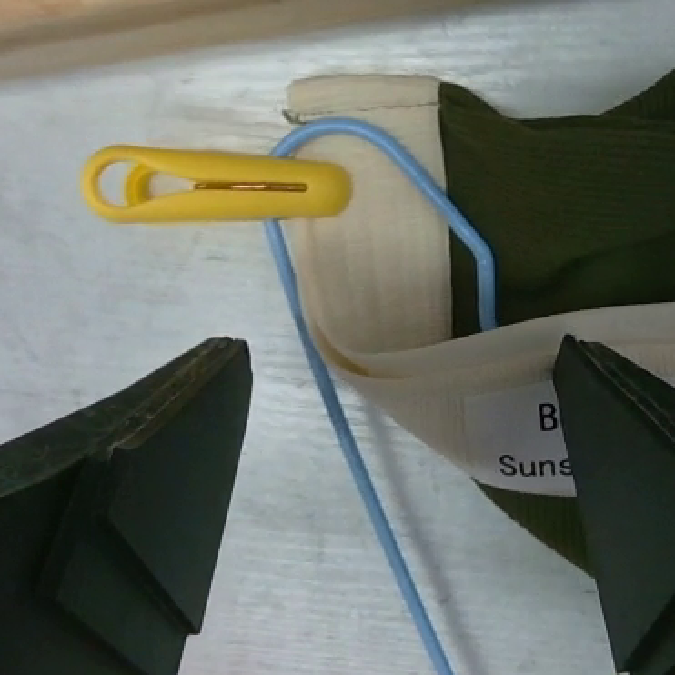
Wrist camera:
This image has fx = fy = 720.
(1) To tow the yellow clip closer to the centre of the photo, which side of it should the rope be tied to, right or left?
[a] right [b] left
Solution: [a]
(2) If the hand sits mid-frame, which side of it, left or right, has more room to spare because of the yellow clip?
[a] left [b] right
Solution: [b]
